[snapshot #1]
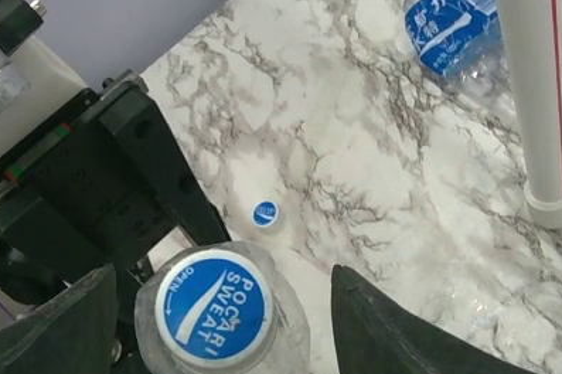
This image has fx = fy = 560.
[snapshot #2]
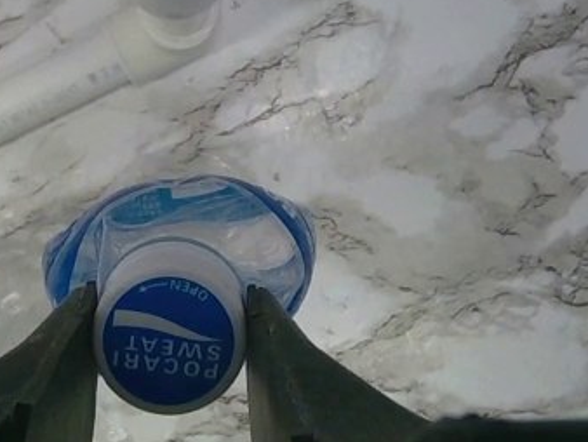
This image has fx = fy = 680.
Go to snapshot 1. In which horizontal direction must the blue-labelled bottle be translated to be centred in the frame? left
